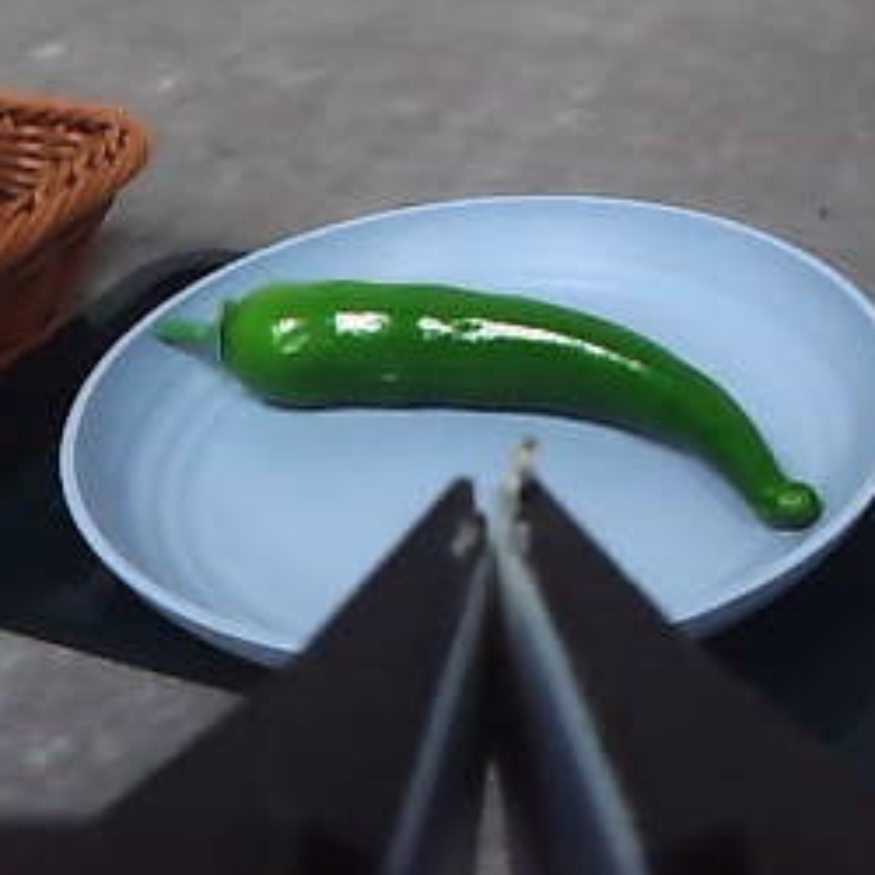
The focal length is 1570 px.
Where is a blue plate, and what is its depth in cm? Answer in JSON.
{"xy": [236, 509], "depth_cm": 37.7}
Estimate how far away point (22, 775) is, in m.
0.316
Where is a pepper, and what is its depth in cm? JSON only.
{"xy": [320, 341], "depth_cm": 39.8}
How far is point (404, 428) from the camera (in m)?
0.403
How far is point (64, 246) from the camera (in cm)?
43.5
